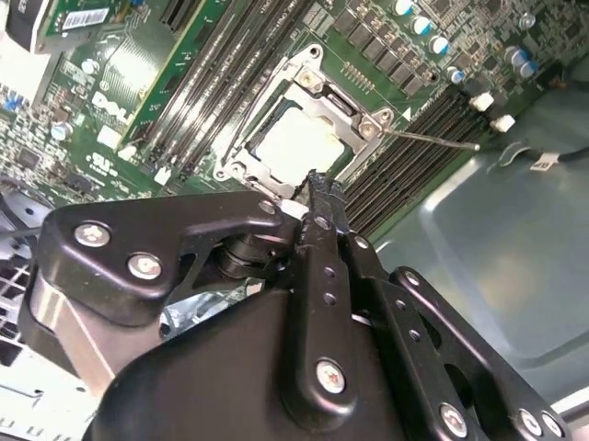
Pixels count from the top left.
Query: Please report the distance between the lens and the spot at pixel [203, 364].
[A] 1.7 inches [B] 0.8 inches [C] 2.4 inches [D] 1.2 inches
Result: [C]
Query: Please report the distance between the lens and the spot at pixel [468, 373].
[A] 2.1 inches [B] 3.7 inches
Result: [B]
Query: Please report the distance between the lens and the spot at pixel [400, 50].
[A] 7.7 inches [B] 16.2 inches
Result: [A]
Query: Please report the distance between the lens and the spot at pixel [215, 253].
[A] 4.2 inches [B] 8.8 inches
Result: [A]
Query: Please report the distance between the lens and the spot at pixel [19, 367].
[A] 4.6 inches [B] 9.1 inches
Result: [B]
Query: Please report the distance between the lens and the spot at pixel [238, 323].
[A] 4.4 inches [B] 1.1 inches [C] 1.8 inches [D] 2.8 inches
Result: [D]
